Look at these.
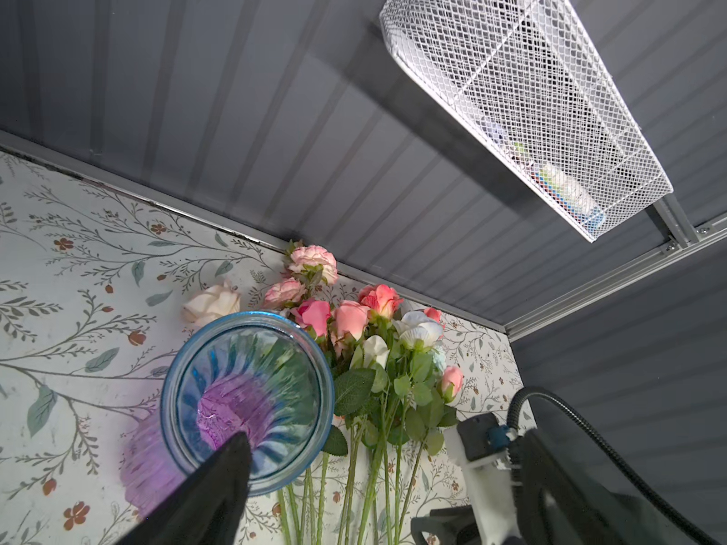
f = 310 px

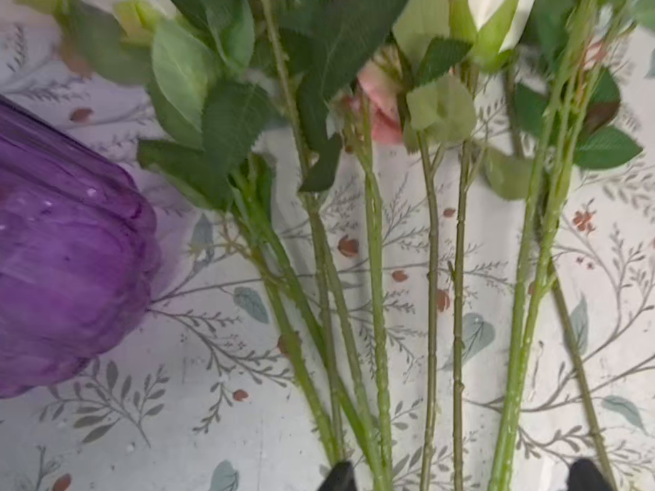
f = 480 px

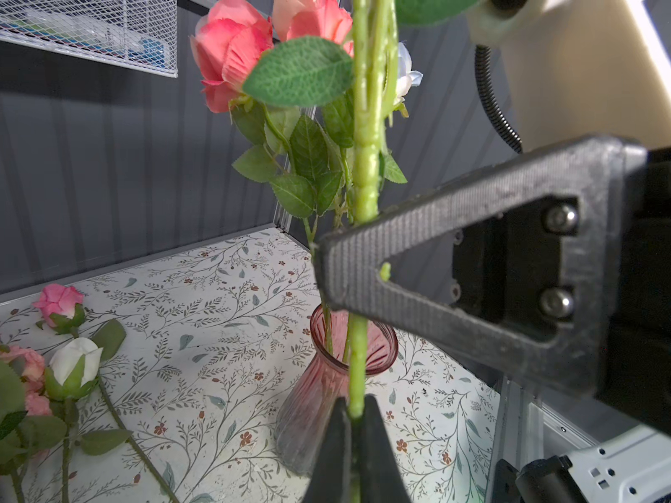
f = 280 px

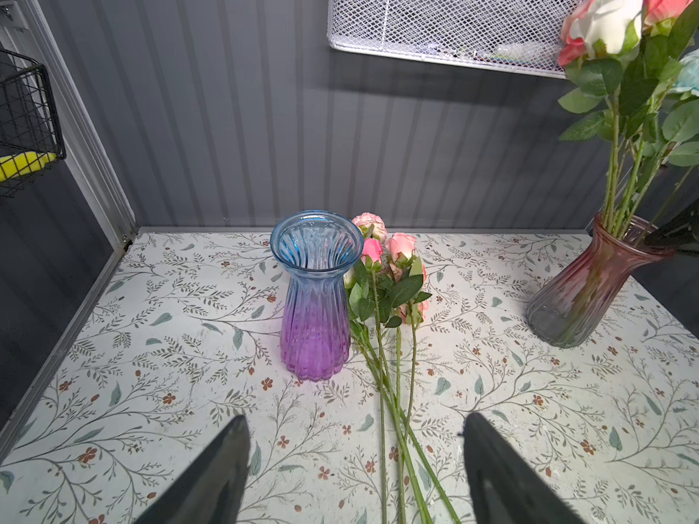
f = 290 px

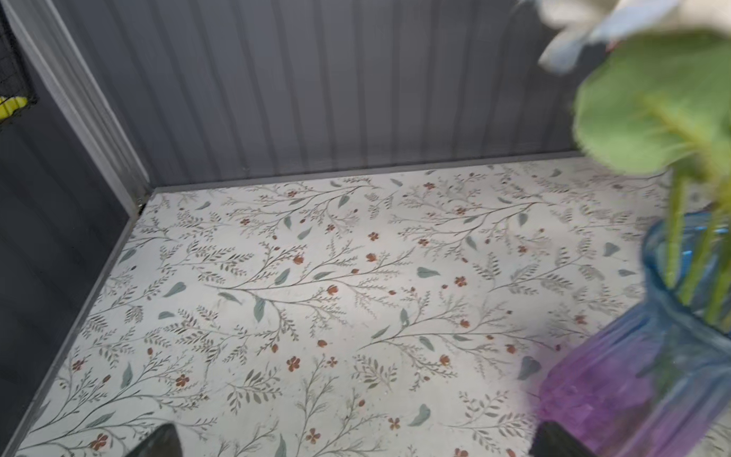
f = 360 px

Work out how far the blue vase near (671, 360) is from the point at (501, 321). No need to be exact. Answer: 22 centimetres.
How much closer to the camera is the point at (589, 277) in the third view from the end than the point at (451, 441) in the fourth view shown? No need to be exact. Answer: 33 centimetres.
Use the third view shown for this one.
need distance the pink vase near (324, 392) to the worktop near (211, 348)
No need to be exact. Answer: 26 centimetres.
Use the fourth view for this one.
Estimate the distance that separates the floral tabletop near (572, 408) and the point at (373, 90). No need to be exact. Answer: 60 centimetres.
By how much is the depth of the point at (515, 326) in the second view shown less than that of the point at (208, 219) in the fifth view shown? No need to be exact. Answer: 35 centimetres.
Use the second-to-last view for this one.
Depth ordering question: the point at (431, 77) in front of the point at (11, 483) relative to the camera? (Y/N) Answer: N.
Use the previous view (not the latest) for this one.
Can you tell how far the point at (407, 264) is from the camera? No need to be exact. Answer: 53 centimetres.
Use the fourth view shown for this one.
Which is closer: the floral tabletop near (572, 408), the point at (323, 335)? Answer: The point at (323, 335).
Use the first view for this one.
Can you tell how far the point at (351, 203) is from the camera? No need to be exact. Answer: 52 centimetres.
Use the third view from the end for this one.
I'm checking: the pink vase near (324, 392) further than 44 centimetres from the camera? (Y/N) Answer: N.
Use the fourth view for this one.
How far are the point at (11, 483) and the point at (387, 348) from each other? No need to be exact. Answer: 47 centimetres.
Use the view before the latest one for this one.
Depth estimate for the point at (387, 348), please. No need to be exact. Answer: 49 centimetres.
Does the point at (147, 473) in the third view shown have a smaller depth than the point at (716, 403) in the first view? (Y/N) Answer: Y.
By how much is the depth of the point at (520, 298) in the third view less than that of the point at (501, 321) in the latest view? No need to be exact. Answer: 35 centimetres.
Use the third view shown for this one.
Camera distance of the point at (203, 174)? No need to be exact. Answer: 65 centimetres.
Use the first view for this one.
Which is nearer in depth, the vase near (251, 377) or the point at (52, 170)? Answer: The vase near (251, 377).
